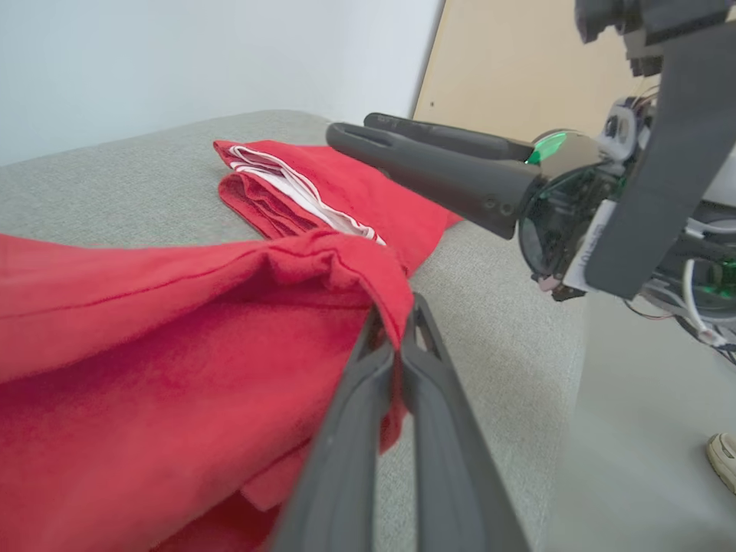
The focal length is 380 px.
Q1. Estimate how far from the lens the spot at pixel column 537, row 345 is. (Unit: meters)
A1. Close to 0.318 meters.

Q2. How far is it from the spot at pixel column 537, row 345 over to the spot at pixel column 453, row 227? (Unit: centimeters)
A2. Somewhere around 16.4 centimeters.

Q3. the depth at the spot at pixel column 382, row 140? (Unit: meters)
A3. It's 0.130 meters away.

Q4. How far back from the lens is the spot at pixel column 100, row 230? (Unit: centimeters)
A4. Looks like 29.8 centimeters.

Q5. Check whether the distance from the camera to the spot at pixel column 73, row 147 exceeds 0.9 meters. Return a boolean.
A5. False

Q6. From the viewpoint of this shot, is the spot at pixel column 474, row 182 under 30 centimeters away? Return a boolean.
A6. True

